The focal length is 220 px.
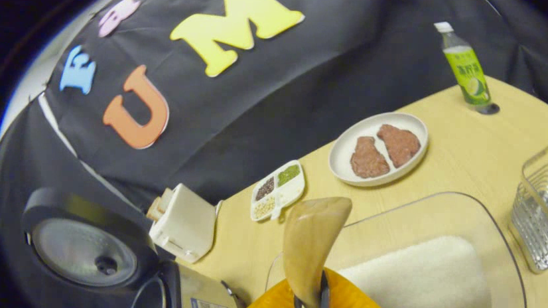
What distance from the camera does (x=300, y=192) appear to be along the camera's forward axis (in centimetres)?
43.2

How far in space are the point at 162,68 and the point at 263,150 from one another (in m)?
0.498

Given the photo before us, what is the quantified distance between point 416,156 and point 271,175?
38.9cm

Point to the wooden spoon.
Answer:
(310, 239)

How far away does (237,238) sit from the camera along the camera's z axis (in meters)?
0.469

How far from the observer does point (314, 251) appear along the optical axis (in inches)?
3.53

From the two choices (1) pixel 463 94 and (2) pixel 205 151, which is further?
(2) pixel 205 151

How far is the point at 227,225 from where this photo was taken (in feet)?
1.803

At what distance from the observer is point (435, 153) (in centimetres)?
27.5

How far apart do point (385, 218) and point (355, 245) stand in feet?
0.207

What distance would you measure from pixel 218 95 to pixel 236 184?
359 millimetres

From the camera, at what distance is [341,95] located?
1.873 feet

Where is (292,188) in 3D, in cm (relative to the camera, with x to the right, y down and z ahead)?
(4.2, 8.7, 46.1)

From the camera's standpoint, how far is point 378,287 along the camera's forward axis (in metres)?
0.177

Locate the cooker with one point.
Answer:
(147, 306)

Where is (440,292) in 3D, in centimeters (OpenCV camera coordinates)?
(16.9, 15.5, 11.8)

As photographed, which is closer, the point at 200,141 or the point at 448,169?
the point at 448,169

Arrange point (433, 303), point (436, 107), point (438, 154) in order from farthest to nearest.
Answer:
point (436, 107) → point (438, 154) → point (433, 303)

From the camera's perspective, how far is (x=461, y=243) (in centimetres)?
14.5
